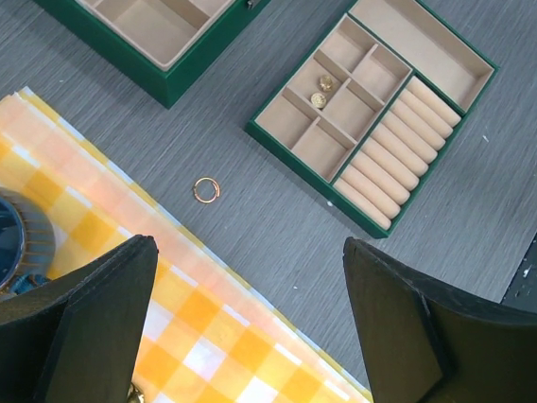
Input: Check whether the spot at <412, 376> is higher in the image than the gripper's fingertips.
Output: No.
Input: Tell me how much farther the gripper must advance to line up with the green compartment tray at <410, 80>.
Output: Ignoring sideways offset, the green compartment tray at <410, 80> is ahead of the fingertips along the gripper's axis by 0.225 metres.
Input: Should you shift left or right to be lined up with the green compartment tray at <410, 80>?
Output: Relative to my fingers, the green compartment tray at <410, 80> is on my right.
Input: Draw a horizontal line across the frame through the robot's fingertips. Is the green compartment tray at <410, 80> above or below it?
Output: In the frame, the green compartment tray at <410, 80> is above the robot's fingertips.
